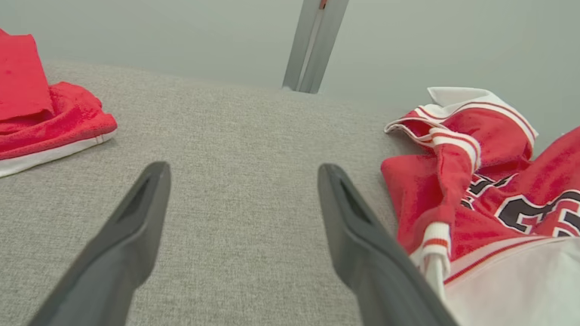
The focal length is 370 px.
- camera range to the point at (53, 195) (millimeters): 216
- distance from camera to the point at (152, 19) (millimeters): 646
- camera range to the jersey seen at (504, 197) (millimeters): 317
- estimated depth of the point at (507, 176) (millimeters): 356
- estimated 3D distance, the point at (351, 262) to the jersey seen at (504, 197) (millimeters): 278
